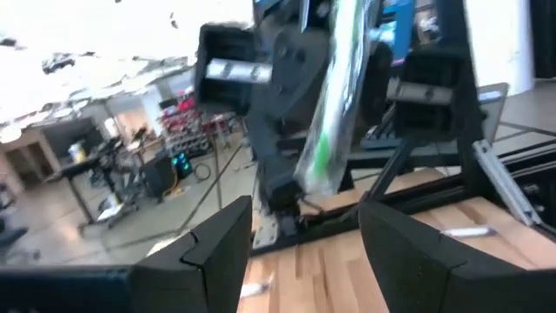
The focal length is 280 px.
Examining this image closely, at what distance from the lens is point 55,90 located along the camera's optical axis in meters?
4.296

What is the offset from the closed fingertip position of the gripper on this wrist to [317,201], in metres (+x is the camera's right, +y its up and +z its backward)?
(0.081, -0.085, -0.588)

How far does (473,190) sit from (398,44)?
0.710m

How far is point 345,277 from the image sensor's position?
0.440 metres

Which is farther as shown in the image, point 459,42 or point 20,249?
point 20,249

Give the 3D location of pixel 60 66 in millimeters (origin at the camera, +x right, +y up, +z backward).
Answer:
(-3352, 1409, -4236)

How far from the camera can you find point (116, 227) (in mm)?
3643

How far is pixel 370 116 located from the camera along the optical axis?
0.604ft

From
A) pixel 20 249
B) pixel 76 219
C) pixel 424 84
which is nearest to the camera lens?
pixel 424 84

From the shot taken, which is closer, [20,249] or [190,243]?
[190,243]

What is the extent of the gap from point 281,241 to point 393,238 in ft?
1.656

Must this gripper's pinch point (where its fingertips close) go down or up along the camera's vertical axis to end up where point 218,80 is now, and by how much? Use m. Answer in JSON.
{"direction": "up", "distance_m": 0.078}

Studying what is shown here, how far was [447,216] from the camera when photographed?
502 mm

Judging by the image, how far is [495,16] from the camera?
371.0 centimetres

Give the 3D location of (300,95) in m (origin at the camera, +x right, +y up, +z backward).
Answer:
(0.012, 0.038, -0.169)

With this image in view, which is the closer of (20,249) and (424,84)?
(424,84)

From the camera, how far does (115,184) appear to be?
421.3 cm

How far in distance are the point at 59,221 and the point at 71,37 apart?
2841 millimetres

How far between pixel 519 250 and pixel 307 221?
345 mm

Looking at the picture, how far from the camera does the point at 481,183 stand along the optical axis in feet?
1.673

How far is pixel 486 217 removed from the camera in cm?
46.4

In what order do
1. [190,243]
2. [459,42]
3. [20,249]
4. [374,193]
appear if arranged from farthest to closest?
[20,249] → [374,193] → [459,42] → [190,243]

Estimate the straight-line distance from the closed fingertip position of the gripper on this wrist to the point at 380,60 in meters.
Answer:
0.121

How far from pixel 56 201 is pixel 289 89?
19.350 feet

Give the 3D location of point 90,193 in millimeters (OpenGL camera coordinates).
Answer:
(-2872, -520, -4220)

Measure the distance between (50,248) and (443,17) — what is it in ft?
15.637

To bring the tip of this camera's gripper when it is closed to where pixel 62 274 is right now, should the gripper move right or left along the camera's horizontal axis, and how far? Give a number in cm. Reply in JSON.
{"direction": "left", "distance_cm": 3.8}
